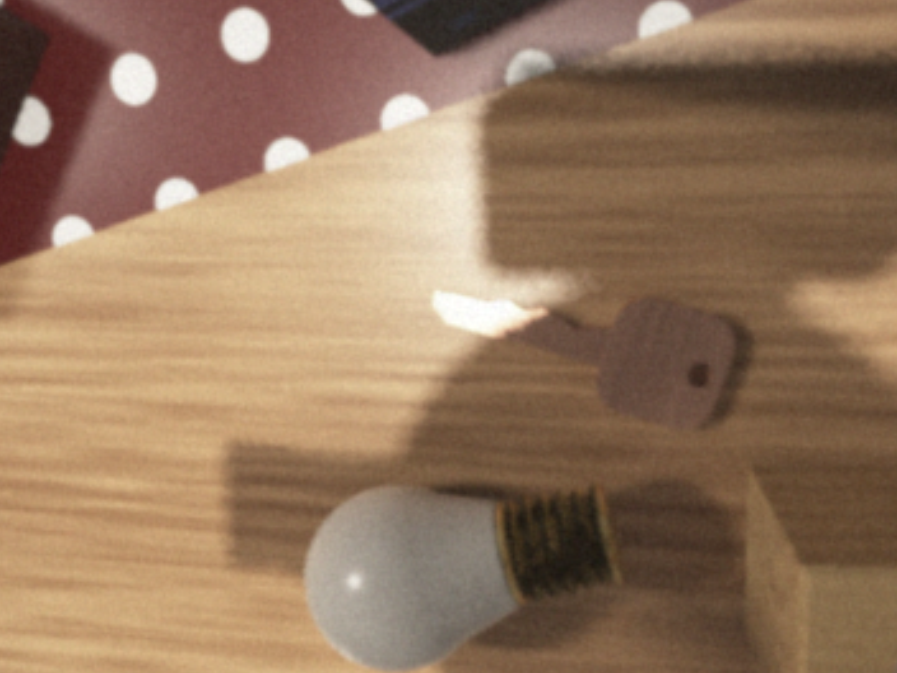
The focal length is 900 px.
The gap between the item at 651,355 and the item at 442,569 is 12 mm.
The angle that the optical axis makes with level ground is 77 deg.
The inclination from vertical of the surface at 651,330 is 90 deg.
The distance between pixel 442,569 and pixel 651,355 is 47 mm.
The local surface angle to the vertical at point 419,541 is 40 deg.
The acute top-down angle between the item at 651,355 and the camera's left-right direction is 15 deg.
